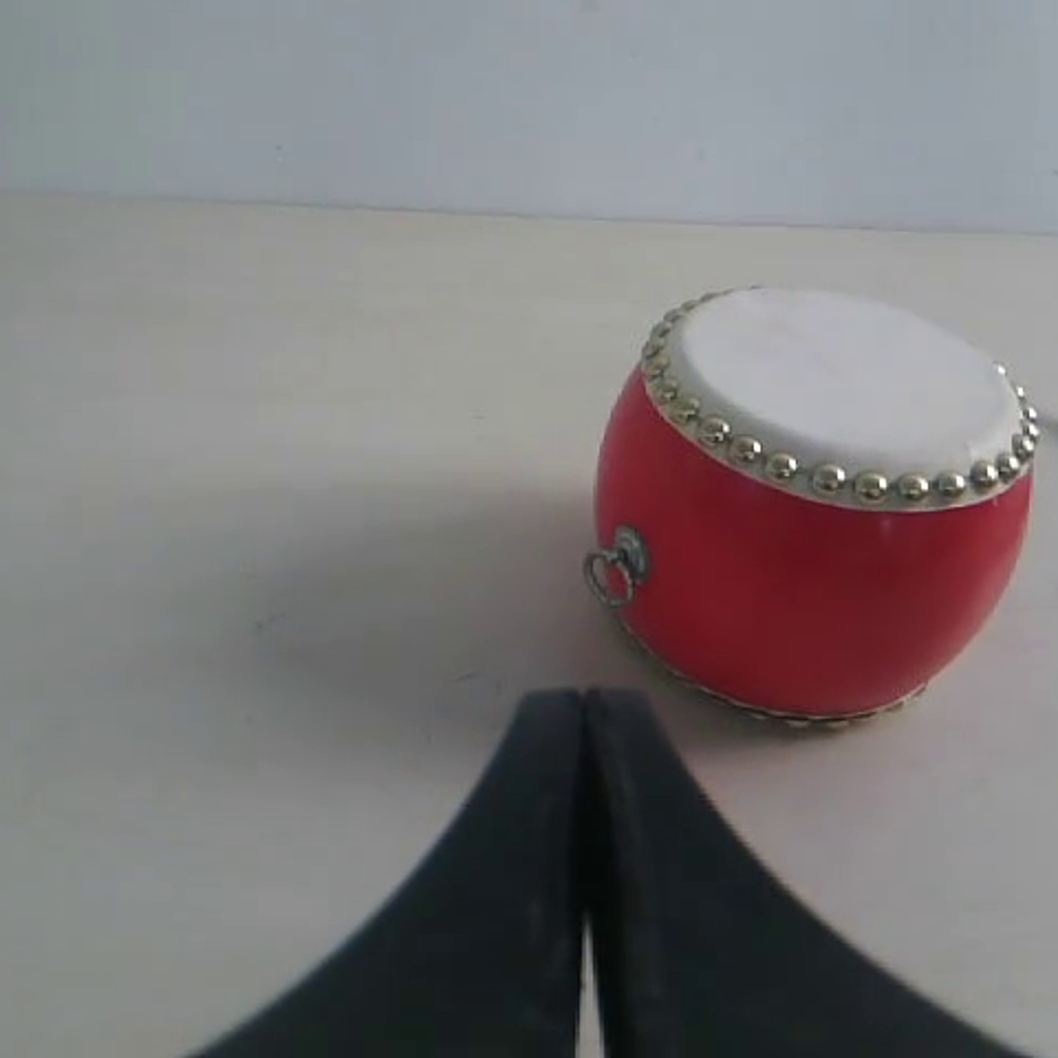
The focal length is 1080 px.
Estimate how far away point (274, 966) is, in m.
0.271
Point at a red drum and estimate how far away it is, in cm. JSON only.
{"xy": [812, 486], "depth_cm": 29.3}
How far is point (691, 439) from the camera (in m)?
0.309
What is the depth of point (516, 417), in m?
0.486
